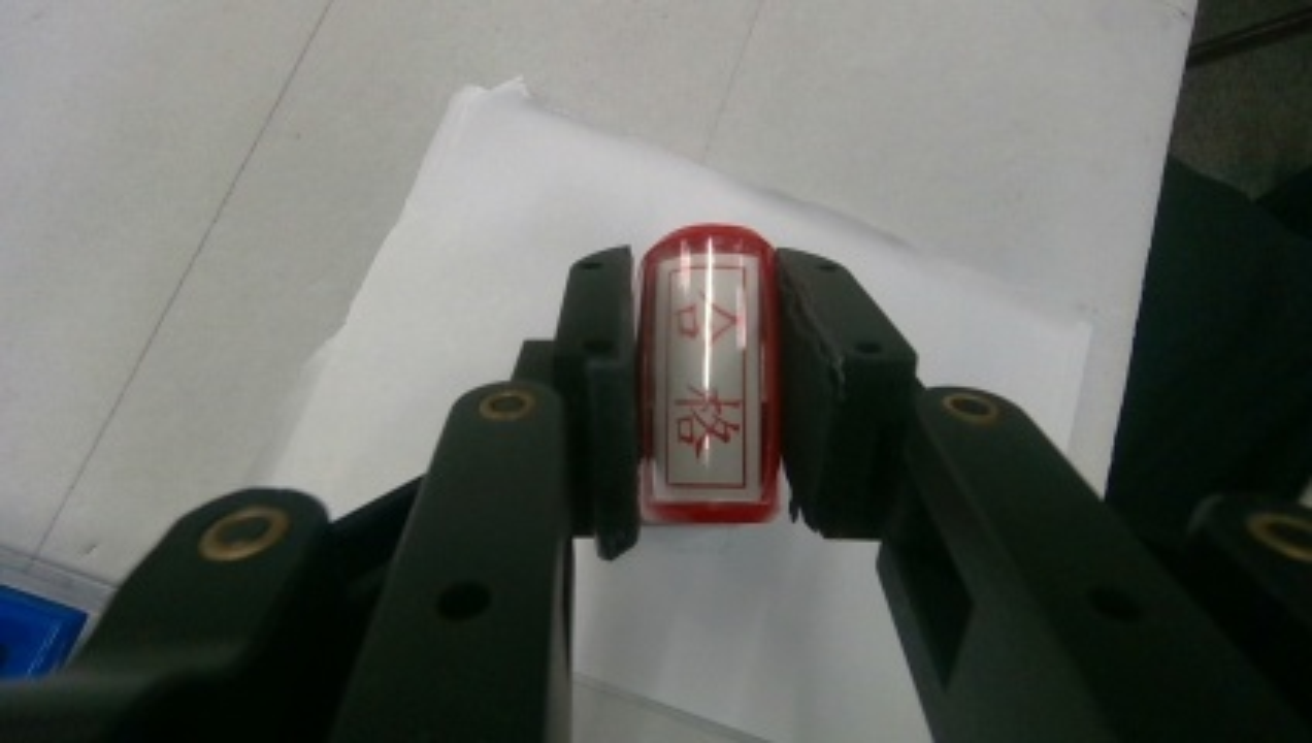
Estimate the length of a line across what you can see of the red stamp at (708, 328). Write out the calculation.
True size ~ 4.7 cm
Endpoints: (708, 224), (708, 521)
Size in the image = 521 - 224 = 297 px
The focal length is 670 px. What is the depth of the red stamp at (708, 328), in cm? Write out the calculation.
Depth = focal length * true size / size in the image = 670 * 4.7 / 297 = 10.6 cm
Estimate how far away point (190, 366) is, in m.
0.13
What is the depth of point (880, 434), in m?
0.09
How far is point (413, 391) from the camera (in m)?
0.13
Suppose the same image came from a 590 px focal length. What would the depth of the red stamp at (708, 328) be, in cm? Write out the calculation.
Depth = focal length * true size / size in the image = 590 * 4.7 / 297 = 9.3 cm
